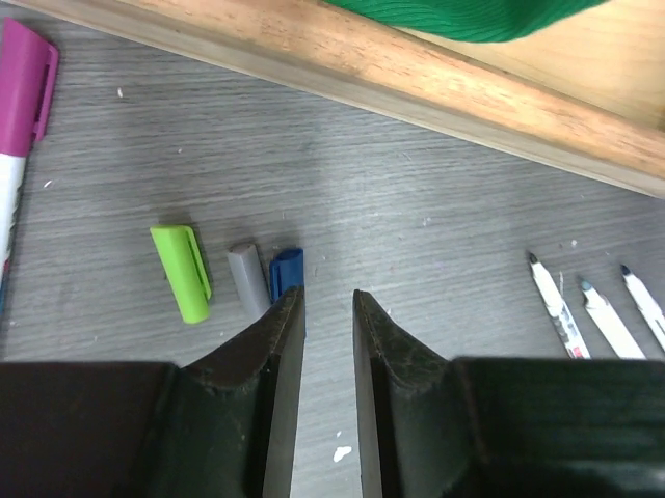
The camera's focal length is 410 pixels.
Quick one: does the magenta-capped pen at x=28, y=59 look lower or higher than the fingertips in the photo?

Higher.

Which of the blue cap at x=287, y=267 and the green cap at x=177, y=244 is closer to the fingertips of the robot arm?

The blue cap.

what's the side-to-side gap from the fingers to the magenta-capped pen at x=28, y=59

Left by 95 millimetres.

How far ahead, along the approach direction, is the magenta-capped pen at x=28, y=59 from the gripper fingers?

46 millimetres.

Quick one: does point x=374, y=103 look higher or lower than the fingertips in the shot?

Higher.

